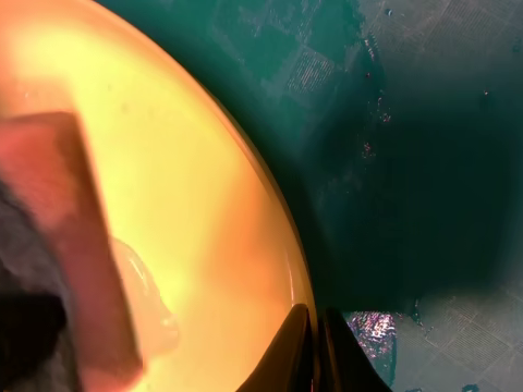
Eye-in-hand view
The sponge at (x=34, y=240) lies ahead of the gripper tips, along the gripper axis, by 0.028 meters.
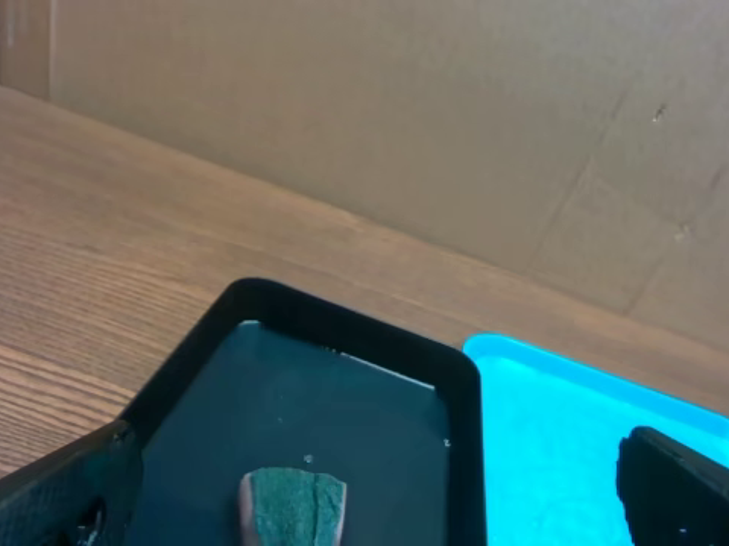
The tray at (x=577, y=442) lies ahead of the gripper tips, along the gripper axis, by 0.213 meters.
